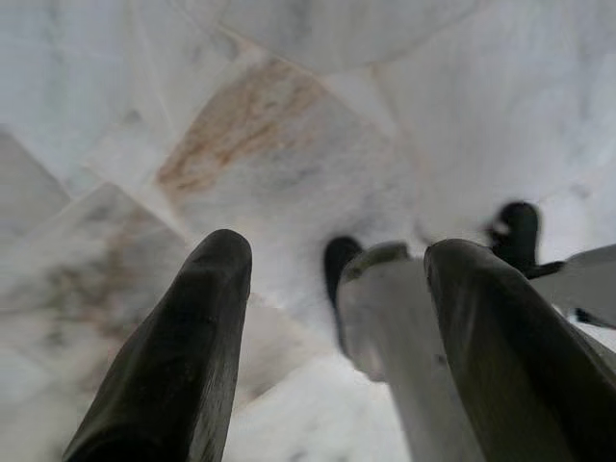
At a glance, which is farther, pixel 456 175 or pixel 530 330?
pixel 456 175

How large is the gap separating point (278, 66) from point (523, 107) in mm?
384

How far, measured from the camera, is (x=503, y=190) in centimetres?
61.6

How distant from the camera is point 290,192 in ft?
1.979

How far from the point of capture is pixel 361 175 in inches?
23.80

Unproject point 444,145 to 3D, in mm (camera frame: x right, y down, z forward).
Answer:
(207, -128, 607)

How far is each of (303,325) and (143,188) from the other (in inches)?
12.87

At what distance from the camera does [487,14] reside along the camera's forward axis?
59.7 centimetres

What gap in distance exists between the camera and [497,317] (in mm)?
68

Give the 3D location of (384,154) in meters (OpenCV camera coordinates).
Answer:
(0.114, -0.114, 0.603)

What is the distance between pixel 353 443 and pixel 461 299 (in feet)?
2.150

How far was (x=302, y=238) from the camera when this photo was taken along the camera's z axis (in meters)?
0.609

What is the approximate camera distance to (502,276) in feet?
0.246

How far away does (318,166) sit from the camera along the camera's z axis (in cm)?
60.1

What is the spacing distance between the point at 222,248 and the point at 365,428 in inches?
25.63

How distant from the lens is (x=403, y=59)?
0.595 meters

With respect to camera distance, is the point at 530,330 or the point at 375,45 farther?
the point at 375,45

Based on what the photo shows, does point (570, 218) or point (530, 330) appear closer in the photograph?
point (530, 330)

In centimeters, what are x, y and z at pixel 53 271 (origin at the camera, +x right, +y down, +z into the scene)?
(-39.9, 6.8, 60.6)

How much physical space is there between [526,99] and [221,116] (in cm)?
47.1

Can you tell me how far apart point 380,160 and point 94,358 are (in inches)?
21.56
